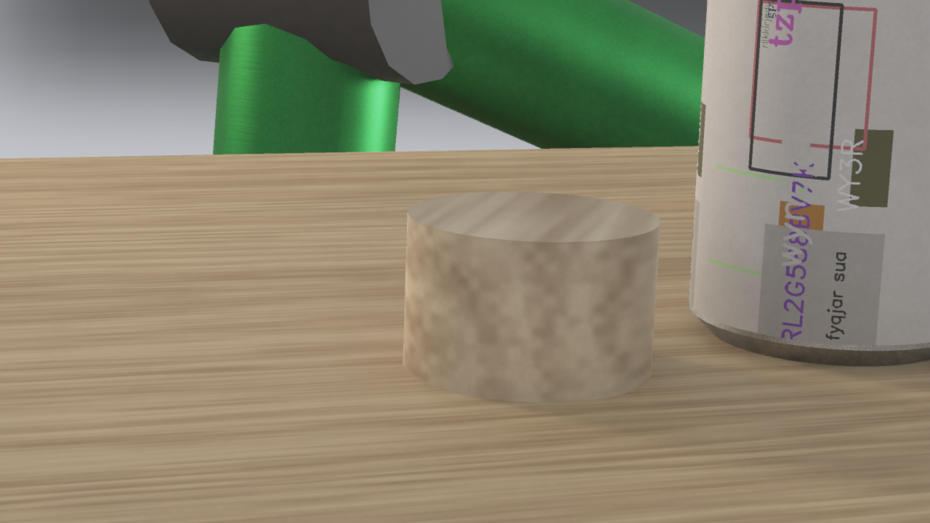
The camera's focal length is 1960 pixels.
Looking through the camera, pixel column 870, row 167 is about 33.7 centimetres away.
Going straight from pixel column 7, row 290 to pixel column 78, row 419 covers 8.6 centimetres.
Of pixel column 697, row 67 and pixel column 98, row 502, the one farther from the camera is pixel column 697, row 67.
From the viewpoint of this photo, pixel column 638, row 497 is 27.7 centimetres away.
In the depth comparison of pixel column 7, row 290 and pixel column 96, row 204, the closer one is pixel column 7, row 290.
Between pixel column 96, row 204 and pixel column 638, row 497, the distance is 22.7 centimetres.
